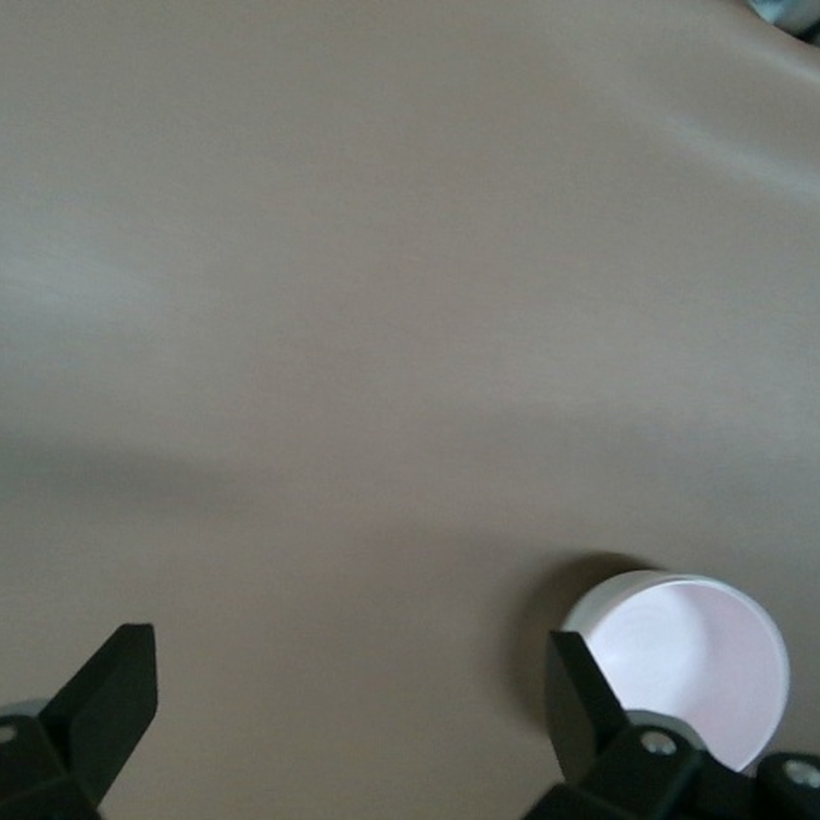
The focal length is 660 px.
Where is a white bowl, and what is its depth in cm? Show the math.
Location: (685, 648)
Edge pixels: (586, 596), (783, 706)
Size in pixels = √((783 − 586)² + (706 − 596)²) = 226 px
Actual size ≈ 11.4 cm
Depth = focal length × actual size ÷ size in pixels = 660 × 11.4 ÷ 226 = 33.3 cm
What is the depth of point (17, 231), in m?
0.35
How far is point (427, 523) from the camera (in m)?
0.37
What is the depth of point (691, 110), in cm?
36.5
